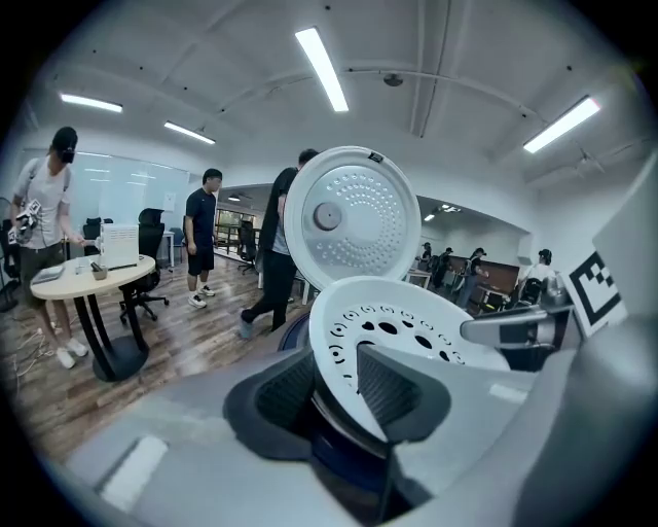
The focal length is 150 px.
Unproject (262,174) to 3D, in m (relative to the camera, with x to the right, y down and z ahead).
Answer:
(-1.800, -2.367, 3.327)

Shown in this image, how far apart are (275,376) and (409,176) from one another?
10.634 feet

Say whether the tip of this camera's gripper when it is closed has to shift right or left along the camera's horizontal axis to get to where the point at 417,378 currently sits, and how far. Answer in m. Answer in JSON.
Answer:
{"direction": "right", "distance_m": 0.030}

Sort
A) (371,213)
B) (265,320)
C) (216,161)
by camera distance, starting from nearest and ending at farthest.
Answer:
(371,213) < (265,320) < (216,161)

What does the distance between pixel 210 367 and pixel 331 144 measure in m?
3.92

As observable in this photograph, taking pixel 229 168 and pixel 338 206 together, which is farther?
pixel 229 168

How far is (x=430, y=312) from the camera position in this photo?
182 millimetres

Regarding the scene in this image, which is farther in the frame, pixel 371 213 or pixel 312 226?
pixel 371 213

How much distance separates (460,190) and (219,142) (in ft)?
19.95

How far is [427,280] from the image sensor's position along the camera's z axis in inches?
117.72

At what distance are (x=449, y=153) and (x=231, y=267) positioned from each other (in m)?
5.15

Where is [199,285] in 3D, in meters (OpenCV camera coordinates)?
(-2.135, 0.263, 2.002)

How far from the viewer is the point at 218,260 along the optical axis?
352.5 centimetres

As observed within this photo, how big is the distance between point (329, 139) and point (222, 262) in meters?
3.80

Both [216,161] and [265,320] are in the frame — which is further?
[216,161]

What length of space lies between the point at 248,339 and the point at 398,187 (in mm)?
1675

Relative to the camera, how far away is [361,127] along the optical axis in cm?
244.9

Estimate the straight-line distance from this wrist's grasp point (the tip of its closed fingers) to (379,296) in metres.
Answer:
0.10

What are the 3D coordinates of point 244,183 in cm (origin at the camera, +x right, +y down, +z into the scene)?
(-245.2, -231.4, 354.9)

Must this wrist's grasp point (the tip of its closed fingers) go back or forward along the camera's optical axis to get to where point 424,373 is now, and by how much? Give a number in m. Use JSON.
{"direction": "back", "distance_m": 0.052}

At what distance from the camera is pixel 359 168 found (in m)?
0.24

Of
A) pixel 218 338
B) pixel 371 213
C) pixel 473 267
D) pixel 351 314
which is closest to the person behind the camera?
pixel 351 314

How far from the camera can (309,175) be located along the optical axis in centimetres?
20.4

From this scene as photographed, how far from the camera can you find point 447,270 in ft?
15.05

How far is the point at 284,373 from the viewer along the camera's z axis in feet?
0.22

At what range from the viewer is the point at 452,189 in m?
2.21

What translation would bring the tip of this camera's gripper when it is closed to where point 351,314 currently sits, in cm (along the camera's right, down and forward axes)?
(0.9, -0.7, 4.5)
